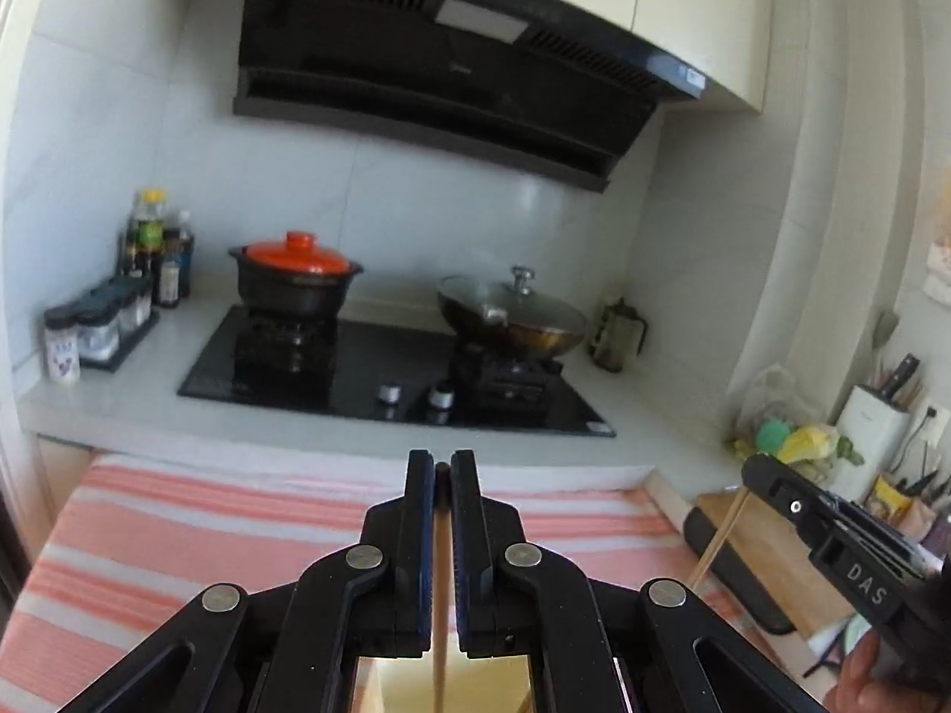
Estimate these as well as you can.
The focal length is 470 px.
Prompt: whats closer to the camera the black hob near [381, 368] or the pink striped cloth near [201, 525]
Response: The pink striped cloth

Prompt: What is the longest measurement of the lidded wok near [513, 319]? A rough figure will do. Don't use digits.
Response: Twenty-nine centimetres

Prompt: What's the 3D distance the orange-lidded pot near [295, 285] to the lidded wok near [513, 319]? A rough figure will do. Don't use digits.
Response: Thirty-seven centimetres

